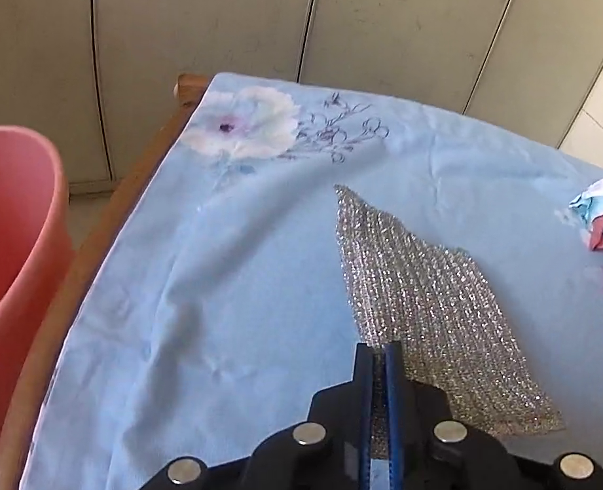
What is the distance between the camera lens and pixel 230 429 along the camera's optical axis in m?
0.14

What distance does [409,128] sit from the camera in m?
0.28

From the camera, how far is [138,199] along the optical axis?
21.6 centimetres

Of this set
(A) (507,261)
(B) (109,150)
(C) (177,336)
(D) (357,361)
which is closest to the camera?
(D) (357,361)

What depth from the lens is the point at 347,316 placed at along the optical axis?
18.7cm

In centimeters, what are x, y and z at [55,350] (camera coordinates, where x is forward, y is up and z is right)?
(14.9, -4.4, -11.0)

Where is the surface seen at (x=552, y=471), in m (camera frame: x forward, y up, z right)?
(0.057, -0.044, 0.046)

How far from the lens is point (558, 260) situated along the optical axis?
22.9 centimetres

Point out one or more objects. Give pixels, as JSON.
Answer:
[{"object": "silver mesh scrap", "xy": [435, 295]}]

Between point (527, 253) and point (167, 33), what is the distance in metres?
0.67

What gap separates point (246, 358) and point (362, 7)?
684mm

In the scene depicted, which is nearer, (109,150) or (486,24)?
(486,24)

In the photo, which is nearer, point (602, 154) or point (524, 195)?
point (524, 195)

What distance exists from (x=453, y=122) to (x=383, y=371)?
0.818ft

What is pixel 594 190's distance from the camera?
0.780 feet

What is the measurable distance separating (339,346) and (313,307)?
0.074 ft

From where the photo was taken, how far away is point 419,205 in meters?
0.24

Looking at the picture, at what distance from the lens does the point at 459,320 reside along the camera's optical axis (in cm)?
16.4
